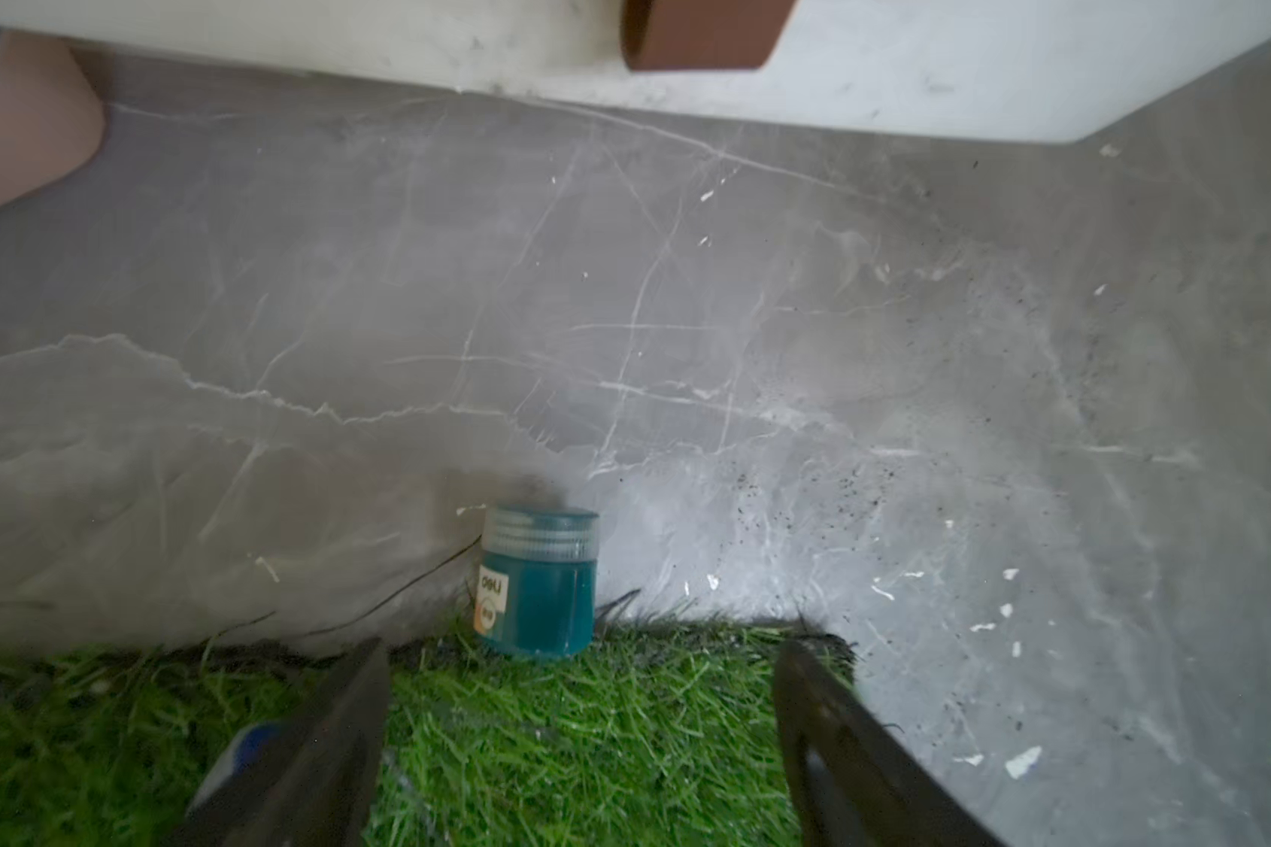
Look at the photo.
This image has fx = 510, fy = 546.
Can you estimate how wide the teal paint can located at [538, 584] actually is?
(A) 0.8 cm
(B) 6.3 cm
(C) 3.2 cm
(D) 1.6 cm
(C)
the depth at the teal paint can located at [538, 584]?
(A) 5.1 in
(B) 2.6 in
(A)
